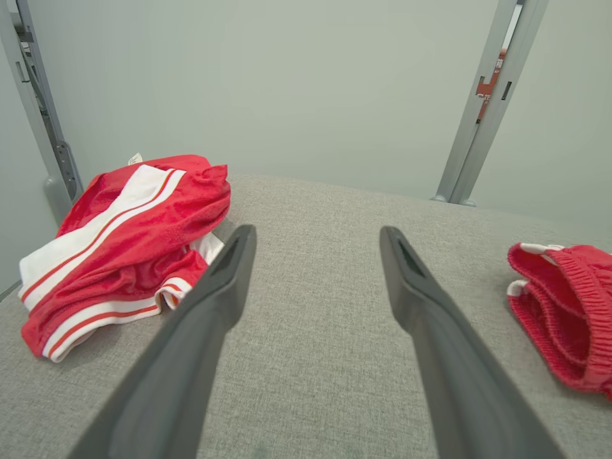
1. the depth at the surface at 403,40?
56.7 centimetres
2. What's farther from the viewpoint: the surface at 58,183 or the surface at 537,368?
The surface at 58,183
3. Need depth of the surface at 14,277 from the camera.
58.0 centimetres
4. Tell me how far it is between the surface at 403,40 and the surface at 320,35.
15.6 centimetres
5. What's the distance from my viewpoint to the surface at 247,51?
62.1 centimetres
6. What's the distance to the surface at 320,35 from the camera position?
58.4 centimetres
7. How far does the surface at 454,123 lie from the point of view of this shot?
63.0 centimetres
